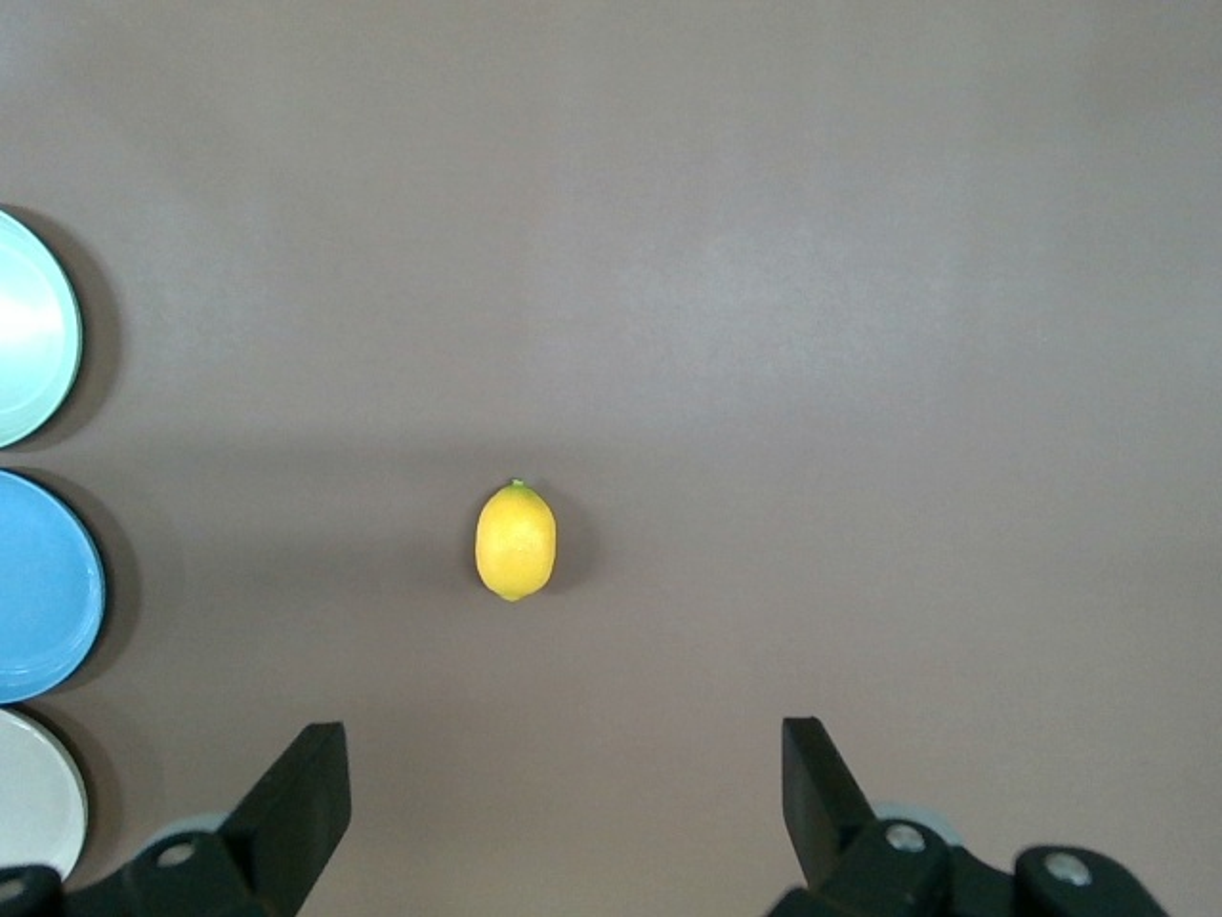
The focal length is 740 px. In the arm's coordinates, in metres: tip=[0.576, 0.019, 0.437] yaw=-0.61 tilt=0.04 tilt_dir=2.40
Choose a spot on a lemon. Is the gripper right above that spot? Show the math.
Lemon: pixel (516, 533)
Going straight down, the gripper lands at: (616, 475)
Error right in the picture ≈ -0.071 m
Error up in the picture ≈ -0.035 m
Picture right, in the arm's axes = (cos(yaw), sin(yaw)) = (cos(-0.61), sin(-0.61)) = (0.820, -0.573)
Picture up, in the arm's axes = (-sin(yaw), cos(yaw)) = (0.573, 0.820)
Move = error right × picture right + error up × picture up = -0.071 × (0.820, -0.573) + (-0.035) × (0.573, 0.820) = (-0.078, 0.012) m
Target = tip + move = (0.576, 0.019) + (-0.078, 0.012) = (0.498, 0.031) m
Distance to move = √((-0.078)² + 0.012²) = 0.079 m
Lined up (within 0.02 m)? 0.079 ≥ 0.02, so no
